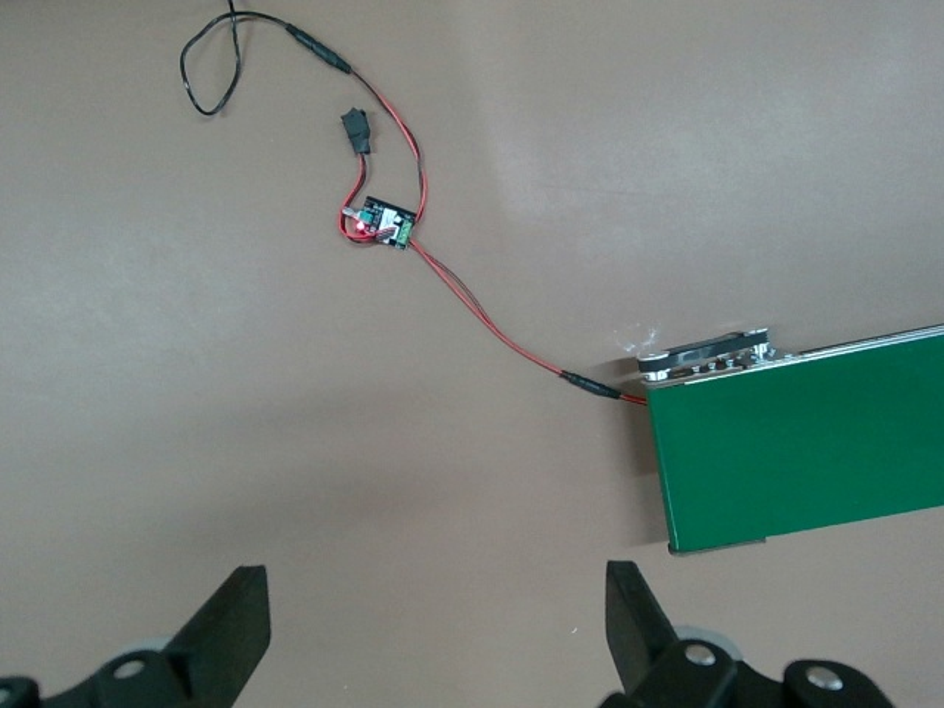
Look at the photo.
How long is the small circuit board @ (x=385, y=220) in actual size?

That's around 50 mm.

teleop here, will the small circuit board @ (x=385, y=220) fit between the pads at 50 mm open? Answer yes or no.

yes

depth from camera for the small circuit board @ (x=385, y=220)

Around 523 mm.

